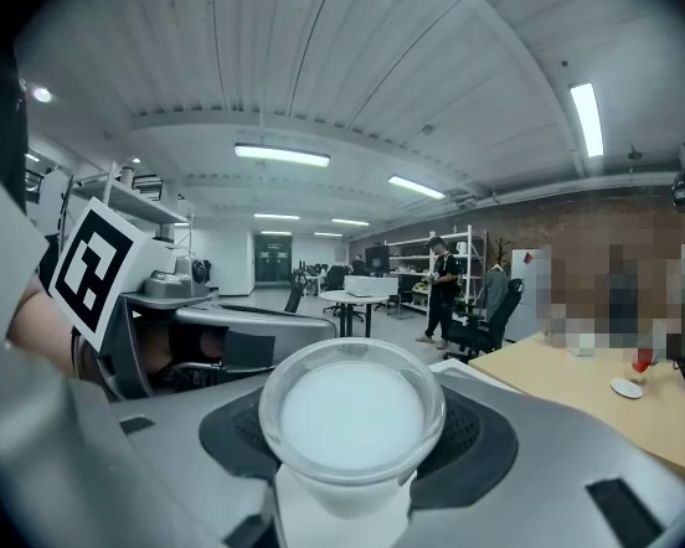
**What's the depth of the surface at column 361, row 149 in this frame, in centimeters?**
Its depth is about 215.0 cm.

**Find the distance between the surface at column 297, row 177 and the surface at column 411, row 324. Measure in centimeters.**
The distance is about 369.6 cm.

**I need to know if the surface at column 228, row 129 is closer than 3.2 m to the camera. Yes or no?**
Yes.

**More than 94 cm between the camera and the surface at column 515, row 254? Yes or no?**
Yes.

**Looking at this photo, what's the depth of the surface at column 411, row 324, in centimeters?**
Close to 354.9 cm.

